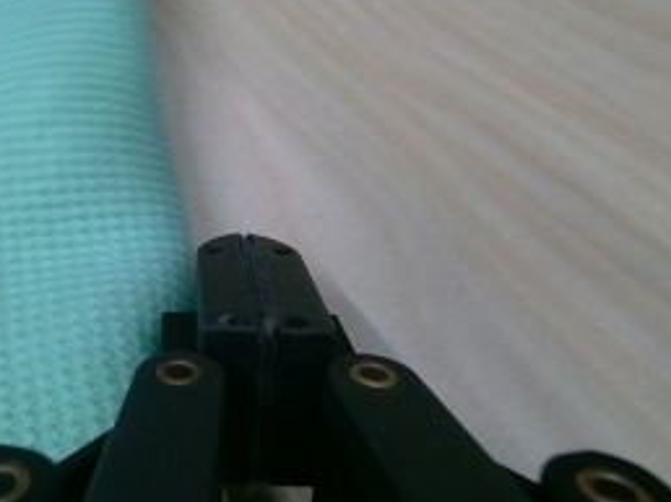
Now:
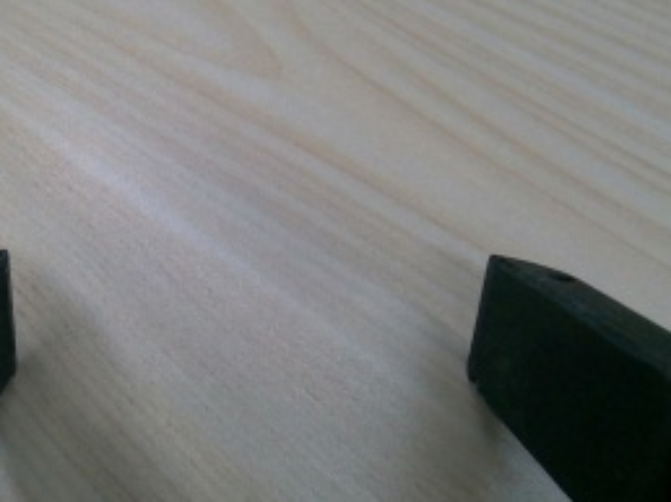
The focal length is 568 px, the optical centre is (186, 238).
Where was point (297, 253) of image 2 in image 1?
out of view
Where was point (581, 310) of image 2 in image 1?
on the gripper
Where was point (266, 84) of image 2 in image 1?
hidden
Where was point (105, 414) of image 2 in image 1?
out of view
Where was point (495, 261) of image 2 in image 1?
on the gripper
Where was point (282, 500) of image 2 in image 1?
out of view
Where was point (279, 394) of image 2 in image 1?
out of view
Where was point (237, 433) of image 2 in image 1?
out of view
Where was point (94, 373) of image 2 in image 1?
out of view
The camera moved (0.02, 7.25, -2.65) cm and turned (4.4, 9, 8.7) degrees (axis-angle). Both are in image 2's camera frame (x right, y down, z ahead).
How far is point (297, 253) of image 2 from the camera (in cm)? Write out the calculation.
Match in image 1: out of view, so can't triangulate
Depth by eye ≈ 11.3 cm
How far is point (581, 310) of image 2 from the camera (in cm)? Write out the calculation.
Match in image 1: it moves with the camera, so can't triangulate
Depth by eye ≈ 6.9 cm
